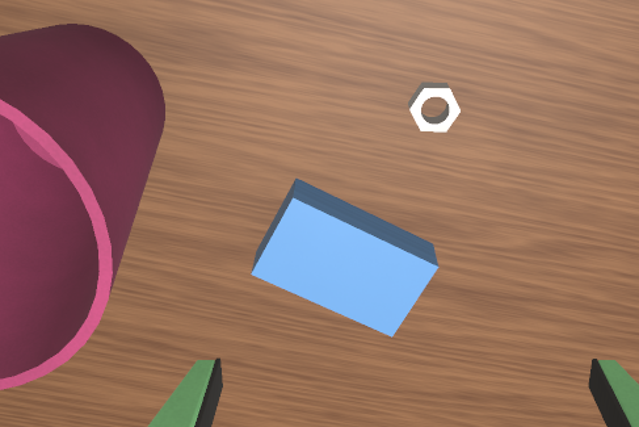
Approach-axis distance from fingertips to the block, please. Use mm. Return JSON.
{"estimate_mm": 104}
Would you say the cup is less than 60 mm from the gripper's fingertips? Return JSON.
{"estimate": false}
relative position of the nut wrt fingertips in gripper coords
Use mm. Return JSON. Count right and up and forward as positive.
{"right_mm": 18, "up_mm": 26, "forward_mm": 116}
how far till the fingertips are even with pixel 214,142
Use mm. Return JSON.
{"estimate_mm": 120}
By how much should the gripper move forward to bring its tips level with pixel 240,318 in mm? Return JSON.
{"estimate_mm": 123}
